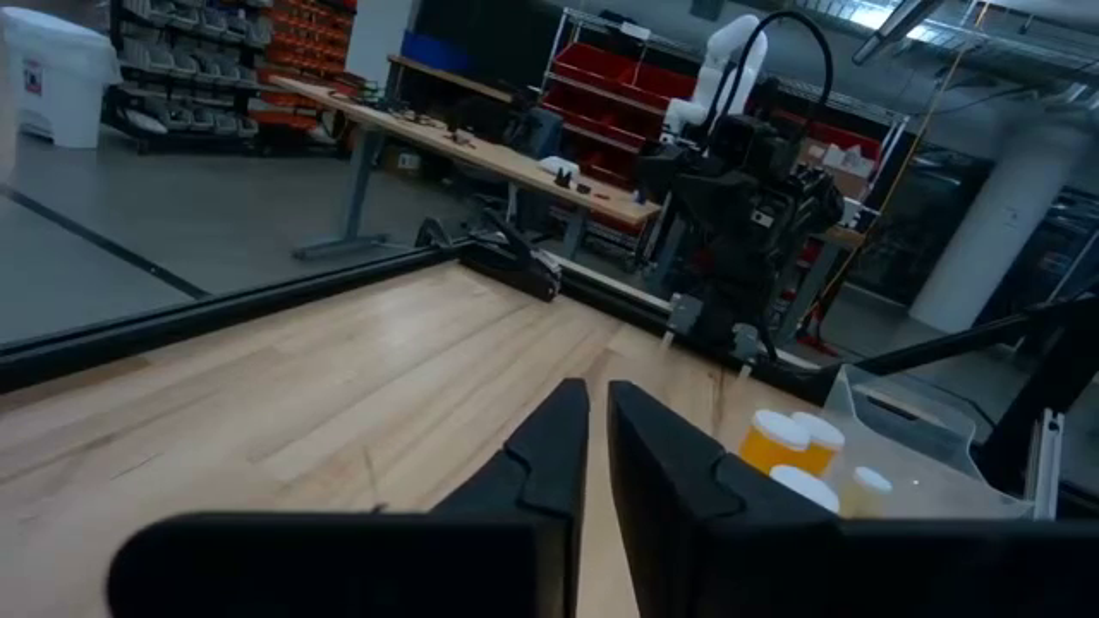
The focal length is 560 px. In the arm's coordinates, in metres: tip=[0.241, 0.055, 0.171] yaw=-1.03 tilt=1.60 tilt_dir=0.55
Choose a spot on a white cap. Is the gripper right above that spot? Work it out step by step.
White cap: at (777, 426)
Where the gripper would land: below the image
Offset right in the image ~ 0.216 m
Offset up in the image ~ 0.299 m
Image right, in the arm's axes = (cos(yaw), sin(yaw)) = (cos(-1.03), sin(-1.03)) = (0.515, -0.857)
Image up, in the arm's axes = (-sin(yaw), cos(yaw)) = (0.857, 0.515)
Move = offset right * image right + offset up * image up = 0.216 * (0.515, -0.857) + 0.299 * (0.857, 0.515) = (0.367, -0.031) m
Target = tip + move = (0.241, 0.055) + (0.367, -0.031) = (0.608, 0.024) m
Length of the move = sqrt(0.367**2 + (-0.031)**2) = 0.368 m
Lined up (within 0.02 m)? 0.368 >= 0.02, so no
